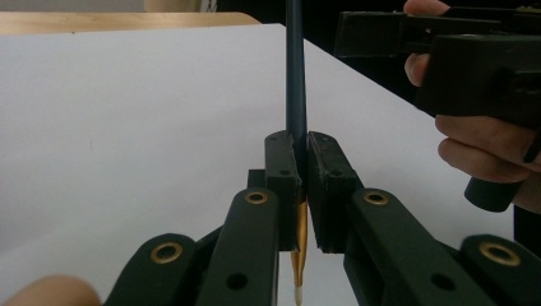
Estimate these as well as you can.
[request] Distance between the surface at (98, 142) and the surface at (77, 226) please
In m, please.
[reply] 0.075 m.
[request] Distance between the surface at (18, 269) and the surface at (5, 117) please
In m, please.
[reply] 0.126 m.
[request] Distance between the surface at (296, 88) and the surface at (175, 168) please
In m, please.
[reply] 0.156 m.
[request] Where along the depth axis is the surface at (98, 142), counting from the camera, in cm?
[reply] 21.5 cm.
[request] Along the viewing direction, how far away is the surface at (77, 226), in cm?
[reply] 16.5 cm.
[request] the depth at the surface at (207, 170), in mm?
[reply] 231 mm.
